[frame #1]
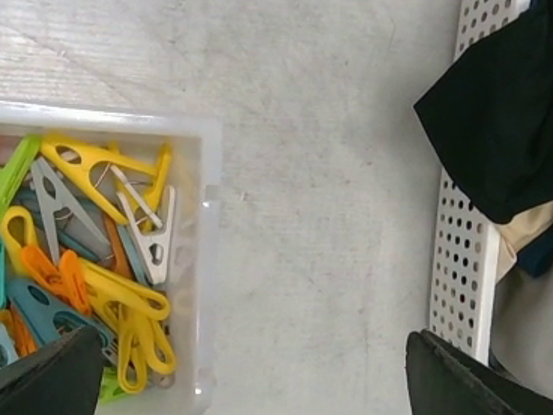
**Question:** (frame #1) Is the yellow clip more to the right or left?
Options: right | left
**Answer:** left

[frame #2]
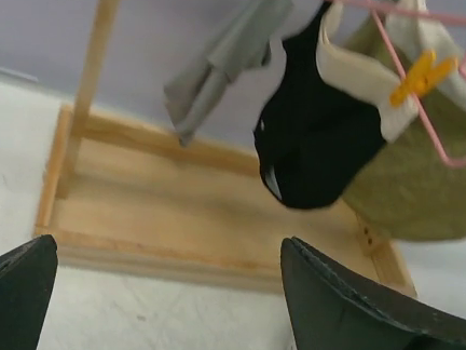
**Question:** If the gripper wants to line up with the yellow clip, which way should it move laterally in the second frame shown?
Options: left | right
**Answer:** right

